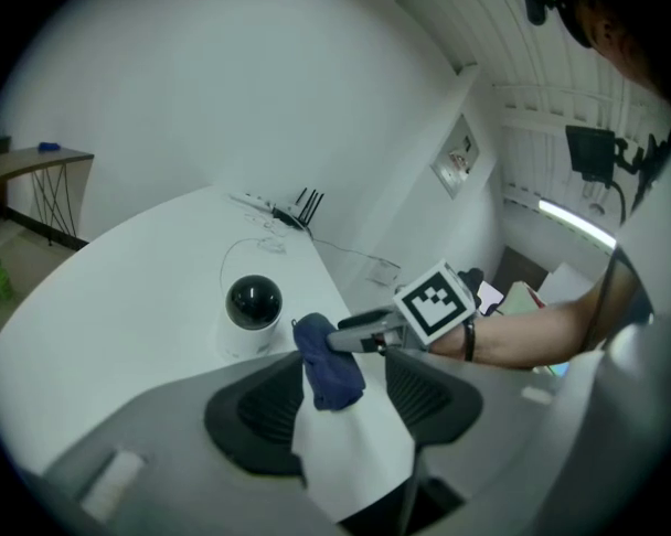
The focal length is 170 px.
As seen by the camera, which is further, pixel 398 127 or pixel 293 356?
pixel 398 127

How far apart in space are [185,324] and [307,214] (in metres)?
0.760

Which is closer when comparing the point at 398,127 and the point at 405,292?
the point at 405,292

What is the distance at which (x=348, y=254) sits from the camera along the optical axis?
1.271m

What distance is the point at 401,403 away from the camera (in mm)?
70

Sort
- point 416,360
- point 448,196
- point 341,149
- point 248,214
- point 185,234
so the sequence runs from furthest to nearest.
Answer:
point 448,196 → point 341,149 → point 248,214 → point 185,234 → point 416,360

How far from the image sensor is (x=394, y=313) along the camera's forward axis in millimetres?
191

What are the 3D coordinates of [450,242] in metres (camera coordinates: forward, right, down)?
(1.494, 1.182, -0.270)

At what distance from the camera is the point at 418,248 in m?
1.332

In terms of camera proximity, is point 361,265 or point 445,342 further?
point 361,265

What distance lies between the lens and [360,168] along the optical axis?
3.258ft

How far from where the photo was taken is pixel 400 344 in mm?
180

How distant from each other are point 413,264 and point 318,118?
1.313 m

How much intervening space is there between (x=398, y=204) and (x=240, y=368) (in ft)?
3.865

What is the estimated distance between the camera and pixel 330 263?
1255mm

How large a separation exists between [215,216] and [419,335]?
25.22 inches

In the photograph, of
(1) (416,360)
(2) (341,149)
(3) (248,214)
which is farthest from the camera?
(2) (341,149)

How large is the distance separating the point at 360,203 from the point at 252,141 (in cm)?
78.5

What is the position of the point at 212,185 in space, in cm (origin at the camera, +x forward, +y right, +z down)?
(74.3, -67.9, -45.6)

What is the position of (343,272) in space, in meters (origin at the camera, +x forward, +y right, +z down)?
(1.305, 0.066, 0.039)

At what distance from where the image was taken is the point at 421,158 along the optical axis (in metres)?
0.946

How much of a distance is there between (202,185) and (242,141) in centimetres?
32.4

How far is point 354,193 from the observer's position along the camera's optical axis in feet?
3.554
